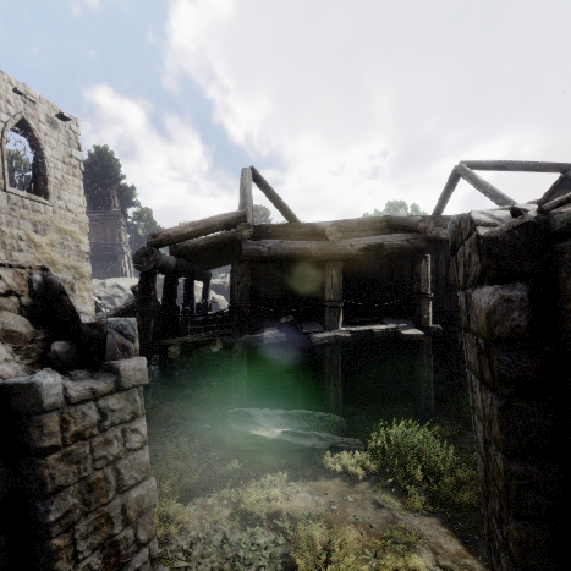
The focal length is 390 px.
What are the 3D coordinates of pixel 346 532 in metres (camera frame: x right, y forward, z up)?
(0.86, 5.25, -3.45)

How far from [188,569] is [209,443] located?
359cm

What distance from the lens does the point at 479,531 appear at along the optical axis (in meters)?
5.77

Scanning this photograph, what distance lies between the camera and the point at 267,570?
4860mm

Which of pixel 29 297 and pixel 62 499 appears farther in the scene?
pixel 29 297

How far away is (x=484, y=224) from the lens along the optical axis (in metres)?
2.37

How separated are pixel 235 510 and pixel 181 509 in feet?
2.81

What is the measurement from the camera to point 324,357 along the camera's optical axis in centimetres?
952

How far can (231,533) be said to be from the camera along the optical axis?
5.56 meters

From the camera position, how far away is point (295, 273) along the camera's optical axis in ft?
38.7

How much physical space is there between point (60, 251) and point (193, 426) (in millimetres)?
10885

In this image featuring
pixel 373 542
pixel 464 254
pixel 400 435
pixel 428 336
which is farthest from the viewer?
pixel 428 336

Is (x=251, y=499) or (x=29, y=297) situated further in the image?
(x=251, y=499)

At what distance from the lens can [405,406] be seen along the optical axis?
1096 cm

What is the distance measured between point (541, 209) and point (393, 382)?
1032cm

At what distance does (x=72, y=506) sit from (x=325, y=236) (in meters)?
7.71

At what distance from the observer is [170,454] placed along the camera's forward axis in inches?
305

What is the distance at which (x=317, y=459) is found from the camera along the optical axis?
25.1 ft

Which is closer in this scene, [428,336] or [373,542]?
[373,542]

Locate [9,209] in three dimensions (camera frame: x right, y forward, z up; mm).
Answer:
(-9706, 14221, 2619)

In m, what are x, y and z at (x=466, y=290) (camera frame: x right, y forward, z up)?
(1.36, 2.91, -0.04)

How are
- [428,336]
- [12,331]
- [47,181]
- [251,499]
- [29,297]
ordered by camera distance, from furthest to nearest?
[47,181] > [428,336] > [251,499] > [29,297] > [12,331]

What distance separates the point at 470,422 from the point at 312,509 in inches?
224
